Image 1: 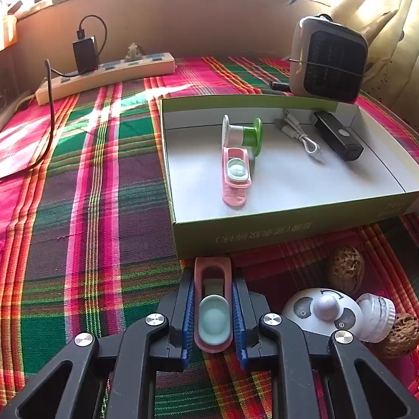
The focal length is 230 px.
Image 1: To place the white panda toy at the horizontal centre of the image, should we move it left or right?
left
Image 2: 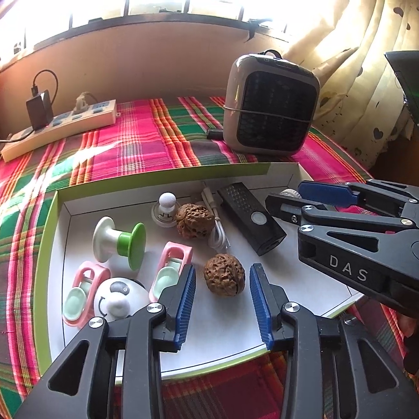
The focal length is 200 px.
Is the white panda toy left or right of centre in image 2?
left
